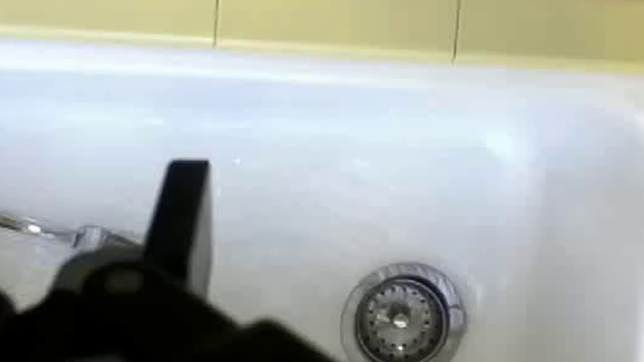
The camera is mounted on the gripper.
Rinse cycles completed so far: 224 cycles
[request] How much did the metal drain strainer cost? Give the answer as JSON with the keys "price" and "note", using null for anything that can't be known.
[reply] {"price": null, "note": "The photo can't show what the strainer cost."}
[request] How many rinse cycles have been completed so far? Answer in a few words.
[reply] 224 cycles
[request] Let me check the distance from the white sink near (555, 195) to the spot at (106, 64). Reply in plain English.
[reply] Looks like 409 millimetres.
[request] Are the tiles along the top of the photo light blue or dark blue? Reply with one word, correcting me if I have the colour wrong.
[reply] Yellow
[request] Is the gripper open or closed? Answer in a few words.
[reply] Can't tell from this view
